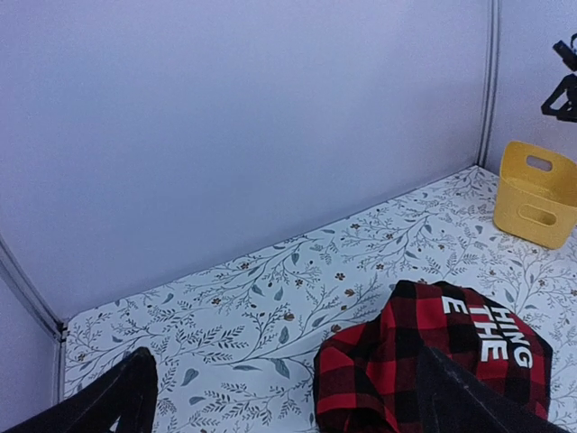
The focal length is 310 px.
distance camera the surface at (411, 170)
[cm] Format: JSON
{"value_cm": 70.2}

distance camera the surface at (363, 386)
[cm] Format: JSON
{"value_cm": 26.4}

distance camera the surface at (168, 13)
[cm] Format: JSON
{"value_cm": 35.0}

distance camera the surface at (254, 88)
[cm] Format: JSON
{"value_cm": 45.9}

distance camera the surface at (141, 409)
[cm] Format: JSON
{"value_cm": 7.8}

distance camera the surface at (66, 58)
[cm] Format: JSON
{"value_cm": 31.3}

